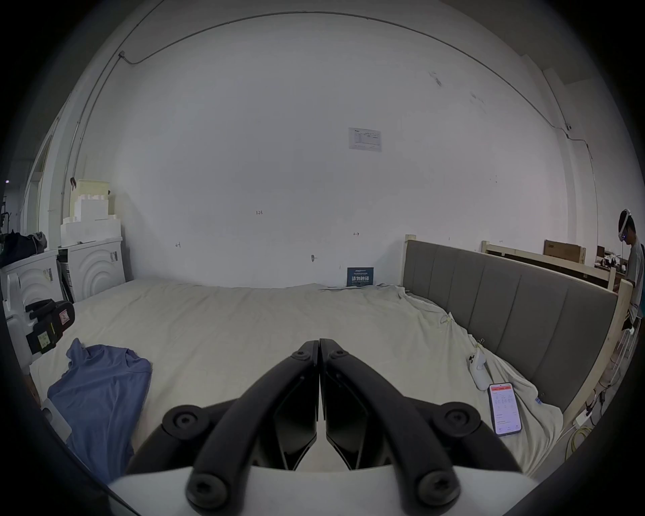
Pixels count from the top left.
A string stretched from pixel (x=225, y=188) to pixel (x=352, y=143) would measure 862 mm.
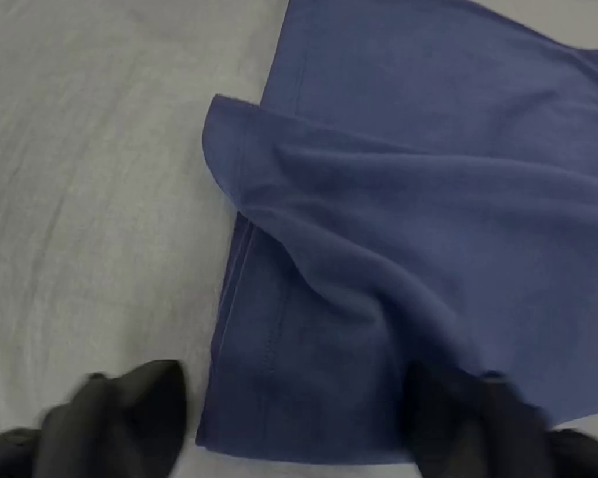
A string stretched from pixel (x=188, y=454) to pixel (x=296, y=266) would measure 93 mm.
